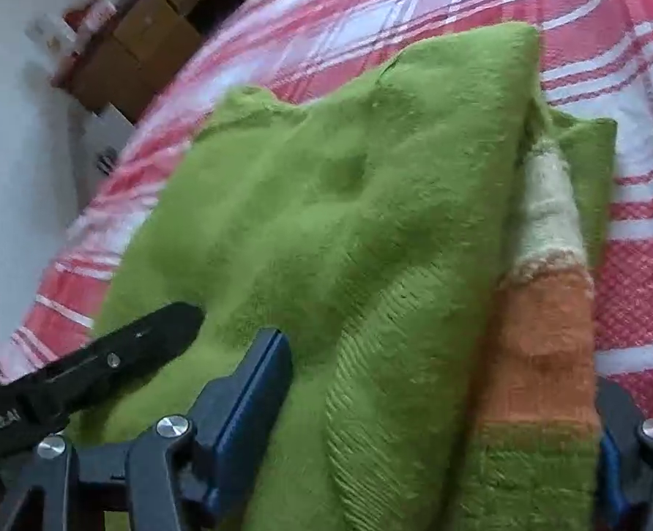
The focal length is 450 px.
- Not the pixel distance, the real one: how far is the wooden desk at 165,7 from the spot at 118,333 in m?
- 1.720 m or so.
- Which one's nearer, the spot at 37,146 or the spot at 118,333?
- That would be the spot at 118,333.
- In this picture, how far from the camera is the wooden desk at 165,7 in m?
- Its depth is about 1.443 m.
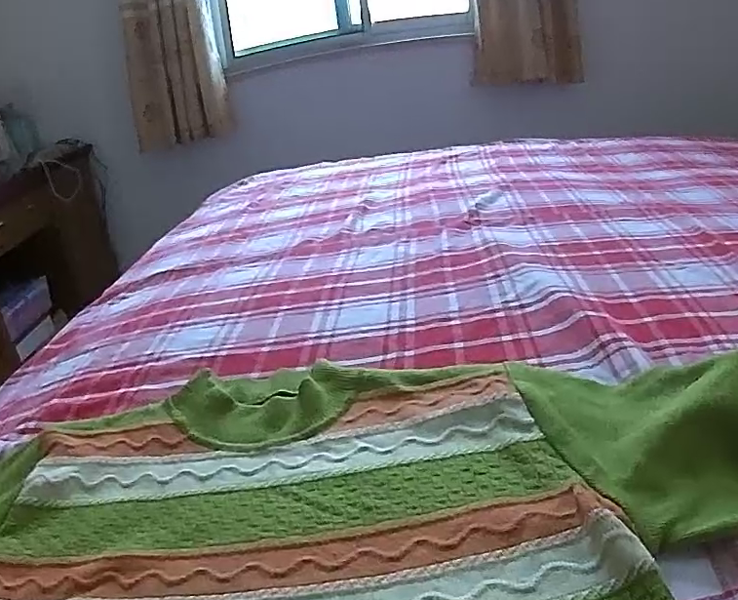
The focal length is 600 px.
- Not the pixel distance, the real one: how far is the spot at 290,344 from the bed at 658,251 in m?
- 0.395 m or so.
- Which one's nearer, the spot at 64,296 or the bed at 658,251?
- That would be the bed at 658,251.
- In this picture, how far from the camera is the spot at 137,168 in m?
- Its depth is about 2.259 m.
